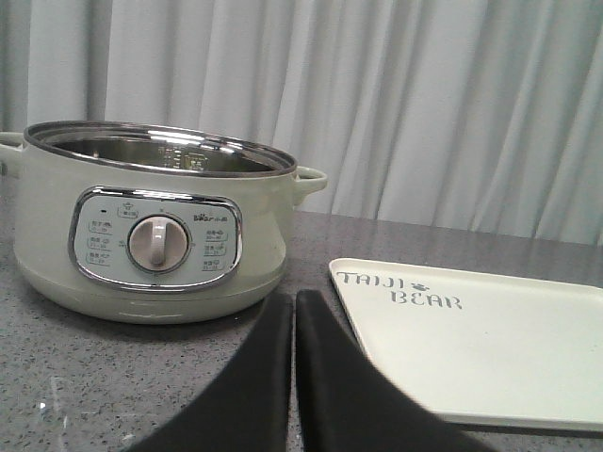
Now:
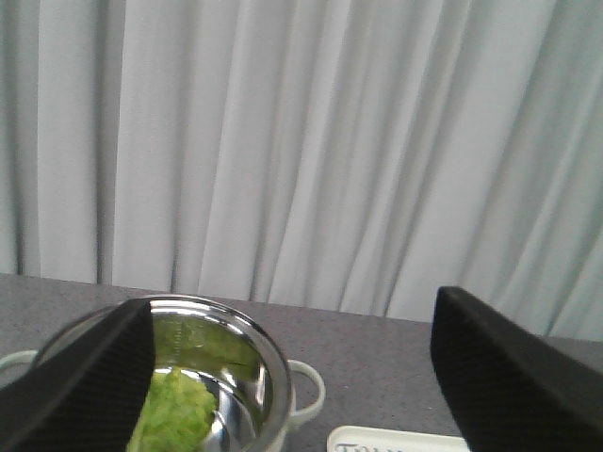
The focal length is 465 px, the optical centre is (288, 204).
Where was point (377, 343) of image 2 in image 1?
[369, 232]
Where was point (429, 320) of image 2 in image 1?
[419, 223]
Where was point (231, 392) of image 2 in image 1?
hidden
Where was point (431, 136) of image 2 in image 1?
[406, 29]
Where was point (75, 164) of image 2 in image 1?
[64, 58]
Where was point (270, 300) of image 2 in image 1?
hidden
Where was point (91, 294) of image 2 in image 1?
hidden
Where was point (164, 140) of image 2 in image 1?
[152, 34]
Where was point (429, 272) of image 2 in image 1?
[413, 170]
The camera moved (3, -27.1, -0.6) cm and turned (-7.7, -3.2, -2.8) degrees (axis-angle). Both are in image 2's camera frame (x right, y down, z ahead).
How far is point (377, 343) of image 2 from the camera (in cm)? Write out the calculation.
Same point in image 1: (369, 232)
Lens distortion: small
Corrected for the turn = (369, 232) rotated by (7.7, 3.2, 2.8) degrees = (396, 174)
Shift in y = 174 - 343 = -169 px
Pixels from centre = 174 - 204 = -30 px
Depth = (focal length * move down - pixels from centre * move ahead) / shift = (465 * (-27.1) - (-30) * (-0.6)) / (-169) = (-12601.5 - 18) / (-169) = -12619.5 / (-169) = 74.7 cm
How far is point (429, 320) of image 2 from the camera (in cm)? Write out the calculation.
Same point in image 1: (419, 223)
Lens distortion: small
Corrected for the turn = (419, 223) rotated by (7.7, 3.2, 2.8) degrees = (448, 167)
Shift in y = 167 - 320 = -153 px
Pixels from centre = 167 - 204 = -37 px
Depth = (focal length * move down - pixels from centre * move ahead) / shift = (465 * (-27.1) - (-37) * (-0.6)) / (-153) = (-12601.5 - 22.2) / (-153) = -12623.7 / (-153) = 82.5 cm
